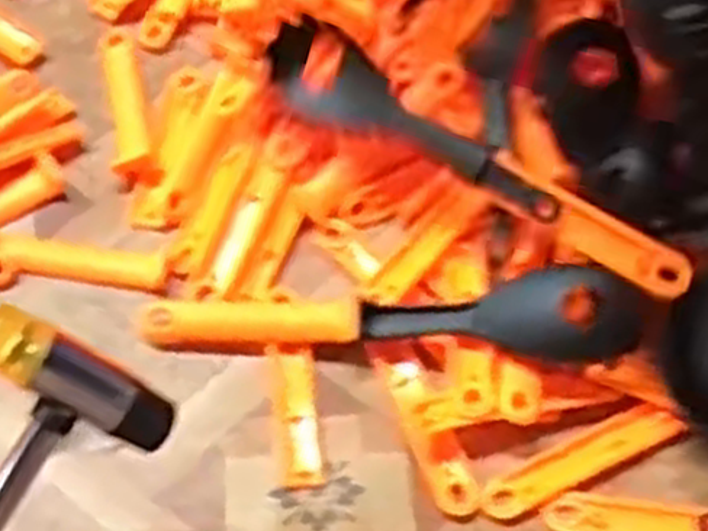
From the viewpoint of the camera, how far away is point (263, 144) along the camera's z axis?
0.431 meters

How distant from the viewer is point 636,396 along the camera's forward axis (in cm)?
39.6

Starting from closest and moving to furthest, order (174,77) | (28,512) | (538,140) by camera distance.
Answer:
1. (28,512)
2. (538,140)
3. (174,77)

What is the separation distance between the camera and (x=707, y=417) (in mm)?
381

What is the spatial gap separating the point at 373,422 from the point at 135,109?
16.3 cm

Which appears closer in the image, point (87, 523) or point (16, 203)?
point (87, 523)

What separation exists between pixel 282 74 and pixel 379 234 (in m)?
0.071

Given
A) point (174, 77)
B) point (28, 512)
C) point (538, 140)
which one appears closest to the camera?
point (28, 512)

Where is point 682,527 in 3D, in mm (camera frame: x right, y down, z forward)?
(106, 86, 371)

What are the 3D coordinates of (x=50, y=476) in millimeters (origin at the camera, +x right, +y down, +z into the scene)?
(-101, 71, 361)

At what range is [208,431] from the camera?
0.379 m

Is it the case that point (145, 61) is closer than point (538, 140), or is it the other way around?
point (538, 140)

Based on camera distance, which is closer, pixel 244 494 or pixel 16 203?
pixel 244 494

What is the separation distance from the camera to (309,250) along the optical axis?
0.420m

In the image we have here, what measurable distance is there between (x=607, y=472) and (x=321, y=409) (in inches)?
3.87

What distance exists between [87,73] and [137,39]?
0.086ft

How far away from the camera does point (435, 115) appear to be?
42.1 centimetres

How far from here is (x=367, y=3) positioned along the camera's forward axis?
448mm

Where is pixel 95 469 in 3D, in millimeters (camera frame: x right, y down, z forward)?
(-87, 69, 366)

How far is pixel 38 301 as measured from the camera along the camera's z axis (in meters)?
0.401

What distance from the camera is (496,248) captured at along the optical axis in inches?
16.30

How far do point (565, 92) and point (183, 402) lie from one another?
6.85 inches
